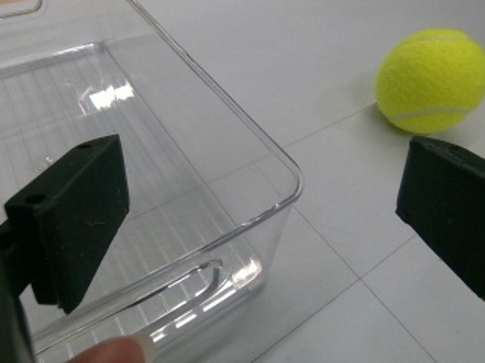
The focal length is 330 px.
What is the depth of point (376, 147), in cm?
22.6
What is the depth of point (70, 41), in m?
0.283
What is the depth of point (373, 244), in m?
0.178
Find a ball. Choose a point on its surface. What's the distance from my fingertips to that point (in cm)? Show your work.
Where the fingertips would meet: at (257, 167), depth: about 10.8 cm
Ball: at (432, 80), depth: about 19.3 cm
Ahead = object depth - fingertip depth = 19.3 - 10.8 = 8.5 cm
Right of the fingertips: about 10.8 cm
Down from the fingertips: about -5.5 cm
Distance = sqrt(ahead^2 + right^2 + down^2) = sqrt(8.5^2 + 10.8^2 + (-5.5)^2) = 14.8 cm
